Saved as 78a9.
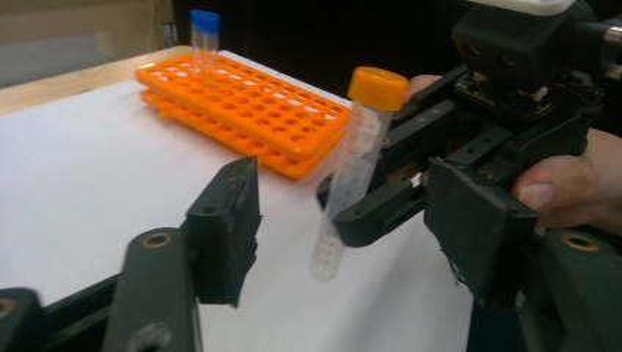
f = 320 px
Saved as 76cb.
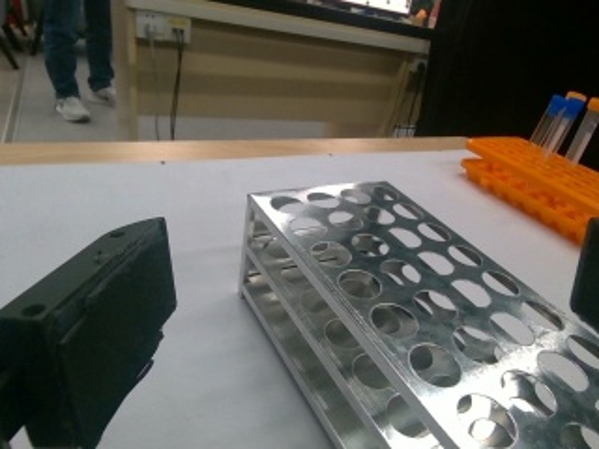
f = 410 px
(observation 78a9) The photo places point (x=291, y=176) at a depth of 33.0 cm.
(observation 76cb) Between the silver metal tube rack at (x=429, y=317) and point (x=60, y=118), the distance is 248.6 cm.
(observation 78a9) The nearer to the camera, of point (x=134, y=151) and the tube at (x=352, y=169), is the tube at (x=352, y=169).
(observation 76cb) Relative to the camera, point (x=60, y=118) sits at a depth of 220.2 cm.
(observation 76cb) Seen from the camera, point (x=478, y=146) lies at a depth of 48.9 cm.
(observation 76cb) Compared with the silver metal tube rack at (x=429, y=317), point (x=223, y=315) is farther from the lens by 8.4 cm.
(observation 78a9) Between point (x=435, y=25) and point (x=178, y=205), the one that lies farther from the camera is point (x=435, y=25).
